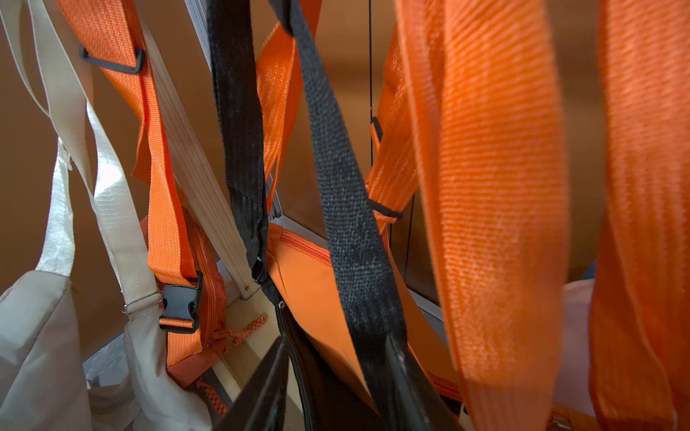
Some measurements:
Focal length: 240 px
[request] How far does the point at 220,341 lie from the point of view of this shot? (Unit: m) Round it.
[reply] The depth is 0.36 meters.
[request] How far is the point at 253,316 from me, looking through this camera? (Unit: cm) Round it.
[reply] Close to 46 centimeters.
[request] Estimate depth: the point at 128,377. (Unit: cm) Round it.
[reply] The camera is 35 centimeters from the point at 128,377.
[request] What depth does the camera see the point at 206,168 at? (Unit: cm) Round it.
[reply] Approximately 34 centimeters.
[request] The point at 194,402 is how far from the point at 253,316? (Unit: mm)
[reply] approx 159 millimeters
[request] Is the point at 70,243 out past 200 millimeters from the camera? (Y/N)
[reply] Y
